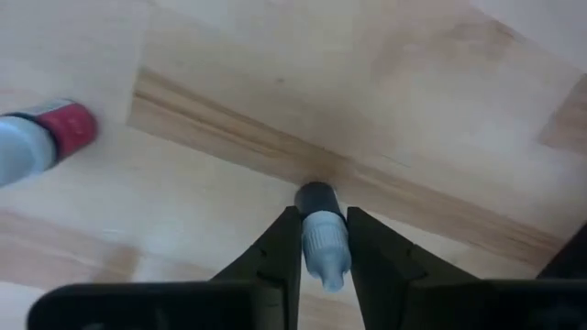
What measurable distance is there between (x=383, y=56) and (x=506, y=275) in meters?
0.142

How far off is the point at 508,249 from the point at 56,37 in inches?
8.66

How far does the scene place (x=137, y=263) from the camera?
137 millimetres

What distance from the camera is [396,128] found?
12.5 cm

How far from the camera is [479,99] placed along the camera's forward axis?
123 millimetres

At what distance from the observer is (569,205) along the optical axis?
14.9cm

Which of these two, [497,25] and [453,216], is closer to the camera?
[497,25]

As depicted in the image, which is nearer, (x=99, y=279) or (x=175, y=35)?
(x=175, y=35)

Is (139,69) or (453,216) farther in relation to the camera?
(453,216)

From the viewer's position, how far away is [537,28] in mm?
114

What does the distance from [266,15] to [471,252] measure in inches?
5.97

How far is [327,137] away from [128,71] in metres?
0.077

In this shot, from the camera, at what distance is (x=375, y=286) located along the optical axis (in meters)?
0.075

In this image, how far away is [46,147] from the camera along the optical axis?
3.28 inches

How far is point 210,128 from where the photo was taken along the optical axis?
4.51 inches

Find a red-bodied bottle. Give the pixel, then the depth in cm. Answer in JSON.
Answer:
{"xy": [41, 136], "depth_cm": 8.3}

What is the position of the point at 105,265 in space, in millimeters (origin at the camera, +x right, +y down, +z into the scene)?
(-87, 45, 136)

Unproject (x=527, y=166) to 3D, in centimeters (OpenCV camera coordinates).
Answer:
(11.0, 0.0, 13.9)
